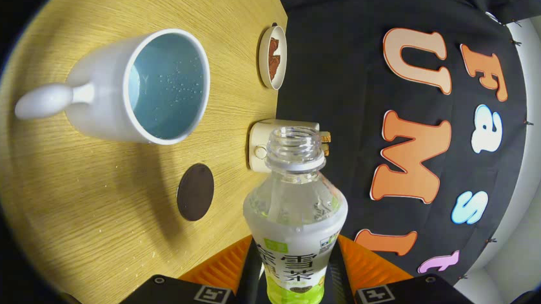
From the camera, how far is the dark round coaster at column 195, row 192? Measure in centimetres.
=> I'd estimate 31.2 cm.
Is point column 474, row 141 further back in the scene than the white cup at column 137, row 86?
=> Yep.
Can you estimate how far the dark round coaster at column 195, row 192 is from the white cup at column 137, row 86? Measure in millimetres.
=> Approximately 211 mm.
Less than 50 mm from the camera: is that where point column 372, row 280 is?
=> Nope.
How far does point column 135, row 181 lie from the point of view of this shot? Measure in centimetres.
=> It's roughly 19.5 cm from the lens.
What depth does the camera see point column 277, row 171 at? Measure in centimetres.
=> It's about 10.2 cm away.
